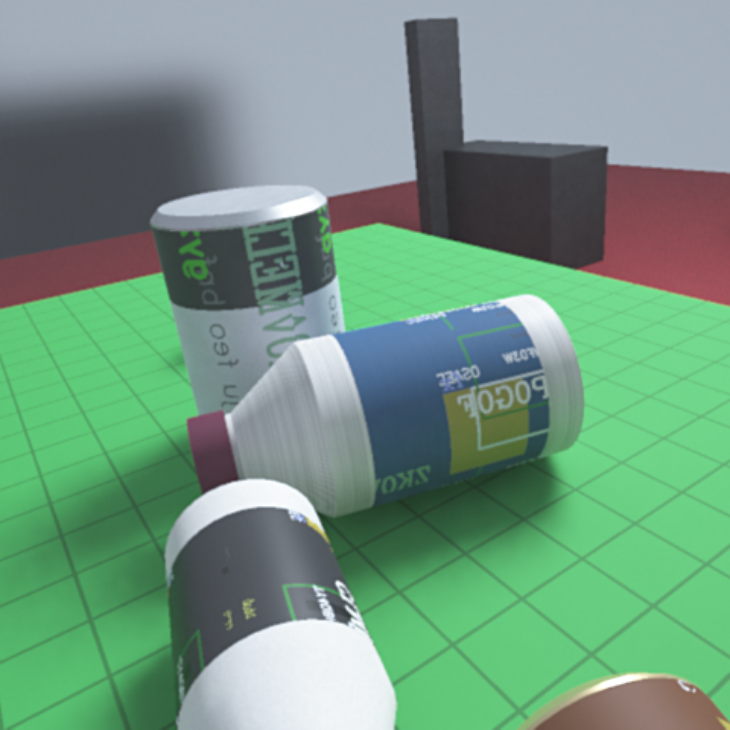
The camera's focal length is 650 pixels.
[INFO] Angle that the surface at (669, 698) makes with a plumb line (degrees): 68°
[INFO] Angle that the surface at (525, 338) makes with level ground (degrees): 36°
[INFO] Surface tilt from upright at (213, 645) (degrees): 60°
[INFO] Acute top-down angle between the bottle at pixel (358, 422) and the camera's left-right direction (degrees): 16°
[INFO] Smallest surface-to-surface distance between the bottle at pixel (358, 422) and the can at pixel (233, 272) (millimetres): 5 mm
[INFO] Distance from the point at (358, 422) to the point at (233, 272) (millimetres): 84 mm
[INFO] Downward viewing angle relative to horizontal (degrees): 24°
